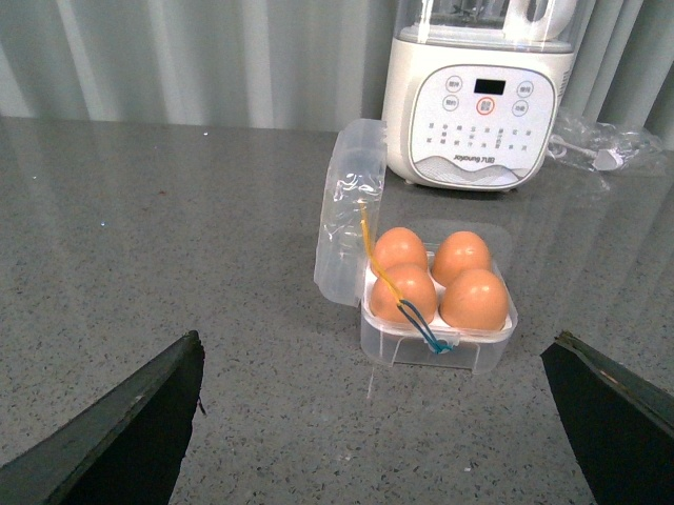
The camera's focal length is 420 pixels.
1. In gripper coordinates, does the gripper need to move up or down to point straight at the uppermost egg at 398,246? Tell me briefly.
You'd move down.
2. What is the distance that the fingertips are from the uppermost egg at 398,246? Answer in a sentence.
Distance from the claw tips to the uppermost egg at 398,246 is estimated at 19.4cm.
